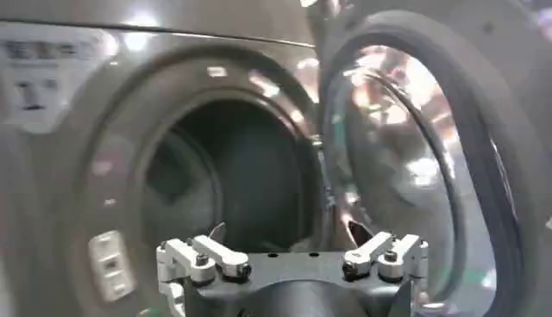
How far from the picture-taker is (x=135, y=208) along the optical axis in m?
0.400

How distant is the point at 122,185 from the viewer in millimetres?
385

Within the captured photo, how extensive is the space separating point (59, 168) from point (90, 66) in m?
0.135

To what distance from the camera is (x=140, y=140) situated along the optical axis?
39.9 cm

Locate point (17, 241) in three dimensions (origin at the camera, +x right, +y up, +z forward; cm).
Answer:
(-29.9, -9.2, 32.7)

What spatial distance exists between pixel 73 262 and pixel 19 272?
51mm

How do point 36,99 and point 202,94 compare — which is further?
point 202,94

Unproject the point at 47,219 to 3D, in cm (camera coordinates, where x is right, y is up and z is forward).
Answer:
(-27.2, -6.8, 33.5)

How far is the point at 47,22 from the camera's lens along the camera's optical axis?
34.1 cm

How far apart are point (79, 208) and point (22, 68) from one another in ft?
0.569

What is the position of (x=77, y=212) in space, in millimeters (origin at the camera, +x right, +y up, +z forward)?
(-249, -63, 352)

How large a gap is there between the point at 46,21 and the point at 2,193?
0.683 feet

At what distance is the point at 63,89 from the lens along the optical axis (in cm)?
34.5

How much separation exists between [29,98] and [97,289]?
9.69 inches

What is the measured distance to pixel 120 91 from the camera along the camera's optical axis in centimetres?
38.2

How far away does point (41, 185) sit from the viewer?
0.331 m

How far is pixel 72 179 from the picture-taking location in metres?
0.345

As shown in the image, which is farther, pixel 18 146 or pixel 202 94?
pixel 202 94

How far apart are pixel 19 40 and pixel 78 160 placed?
0.489 feet

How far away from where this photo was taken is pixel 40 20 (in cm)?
33.8
